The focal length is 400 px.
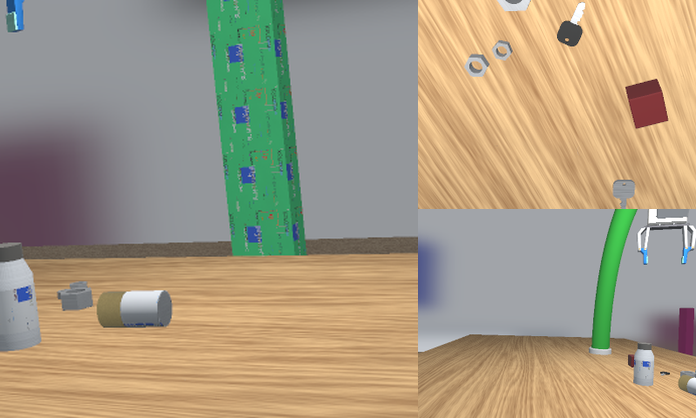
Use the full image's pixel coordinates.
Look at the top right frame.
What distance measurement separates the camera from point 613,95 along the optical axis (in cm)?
41.1

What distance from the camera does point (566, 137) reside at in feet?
1.43

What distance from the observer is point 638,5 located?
1.212ft

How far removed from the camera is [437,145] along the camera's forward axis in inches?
17.72

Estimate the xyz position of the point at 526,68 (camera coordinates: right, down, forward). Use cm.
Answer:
(-3.0, -3.6, 40.4)

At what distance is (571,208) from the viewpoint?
0.48m

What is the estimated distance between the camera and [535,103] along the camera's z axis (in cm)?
42.0

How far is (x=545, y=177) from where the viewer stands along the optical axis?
46.1cm

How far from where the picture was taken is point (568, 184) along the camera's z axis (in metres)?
0.46

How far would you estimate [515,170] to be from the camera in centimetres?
45.9
